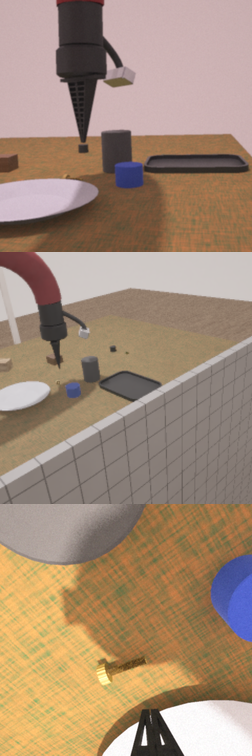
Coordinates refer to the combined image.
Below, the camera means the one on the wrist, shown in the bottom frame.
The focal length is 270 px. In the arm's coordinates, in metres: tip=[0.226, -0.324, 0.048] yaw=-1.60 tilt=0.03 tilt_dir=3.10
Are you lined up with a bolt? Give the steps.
Bolt: at (108, 671)
Where the gripper would land: (141, 643)
Error right in the image: about -0.023 m
Error up in the image: about -0.017 m
Image right, in the arm's axes = (cos(yaw), sin(yaw)) = (cos(-1.60), sin(-1.60)) = (-0.029, -1.000)
Image up, in the arm's axes = (-sin(yaw), cos(yaw)) = (1.000, -0.029)
Move = error right * image right + error up * image up = -0.023 * (-0.029, -1.000) + (-0.017) * (1.000, -0.029) = (-0.016, 0.023) m
Goal = tip + move = (0.226, -0.324) + (-0.016, 0.023) = (0.210, -0.301) m
Distance to move = sqrt((-0.016)^2 + 0.023^2) = 0.028 m
Lined up (within 0.02 m)? 0.028 >= 0.02, so no
